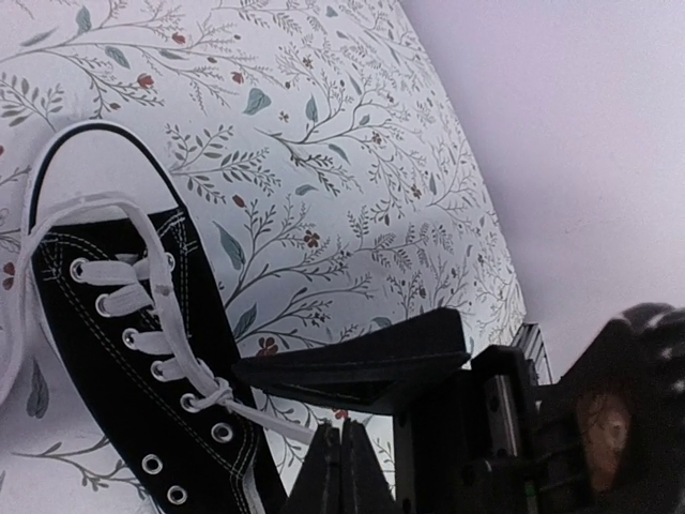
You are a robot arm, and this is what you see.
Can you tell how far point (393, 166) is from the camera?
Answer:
Around 14.9in.
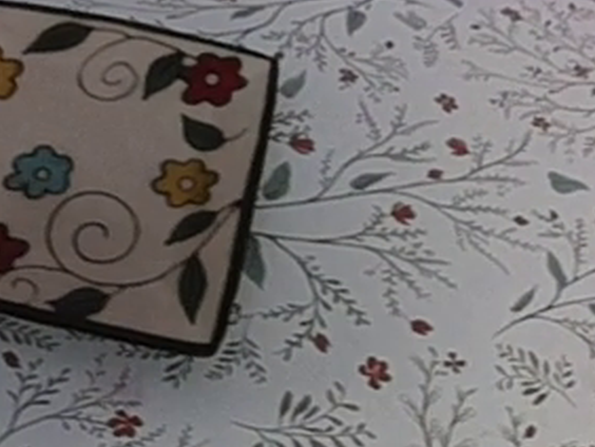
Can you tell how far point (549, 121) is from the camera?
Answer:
Around 19.8in.
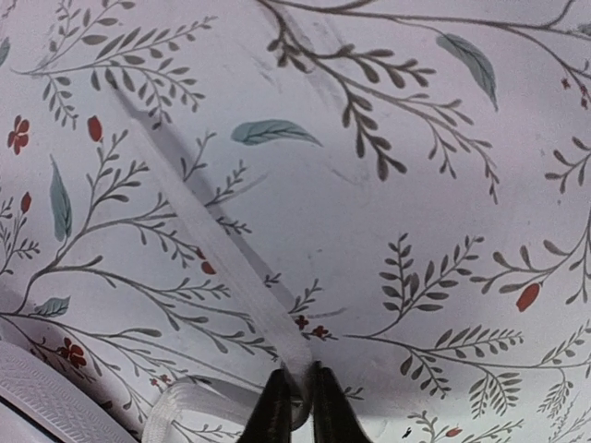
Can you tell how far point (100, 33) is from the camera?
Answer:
Around 3.3in.
